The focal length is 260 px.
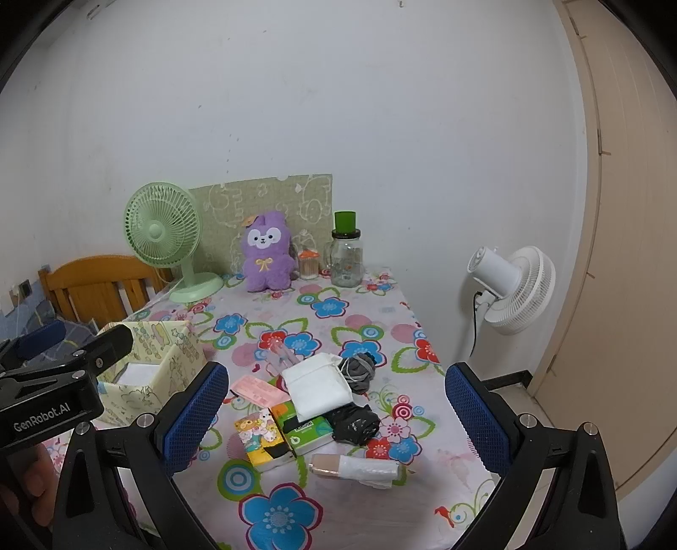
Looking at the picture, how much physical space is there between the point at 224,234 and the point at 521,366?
58.24 inches

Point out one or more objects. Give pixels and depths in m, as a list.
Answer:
- black bag [355,423]: 0.261 m
- white folded cloth [315,387]: 0.303 m
- pink packet [258,391]: 0.345 m
- yellow cartoon tissue pack [260,440]: 0.254 m
- white standing fan [512,291]: 0.626 m
- green tissue pack [306,431]: 0.267 m

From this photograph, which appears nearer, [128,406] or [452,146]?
[128,406]

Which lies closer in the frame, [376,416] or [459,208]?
[376,416]

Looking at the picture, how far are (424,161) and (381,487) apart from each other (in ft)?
2.513

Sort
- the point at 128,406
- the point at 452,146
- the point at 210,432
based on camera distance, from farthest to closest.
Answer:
the point at 452,146
the point at 210,432
the point at 128,406

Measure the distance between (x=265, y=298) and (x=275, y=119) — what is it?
0.493 metres

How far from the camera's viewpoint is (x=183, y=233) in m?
0.518

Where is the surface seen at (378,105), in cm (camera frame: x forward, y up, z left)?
(58.9, 51.6, -11.7)

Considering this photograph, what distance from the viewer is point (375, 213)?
0.730 metres

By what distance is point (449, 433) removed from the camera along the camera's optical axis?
10.71 inches

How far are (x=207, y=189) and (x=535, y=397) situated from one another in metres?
1.731

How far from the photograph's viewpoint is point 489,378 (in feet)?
3.591

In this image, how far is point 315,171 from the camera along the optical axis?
671mm

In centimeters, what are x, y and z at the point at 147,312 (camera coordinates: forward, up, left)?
(56.3, -6.1, 50.3)

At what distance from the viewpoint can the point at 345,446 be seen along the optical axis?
27.2 centimetres

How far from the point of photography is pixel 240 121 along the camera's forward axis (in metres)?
0.588

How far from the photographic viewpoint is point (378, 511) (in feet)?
0.628
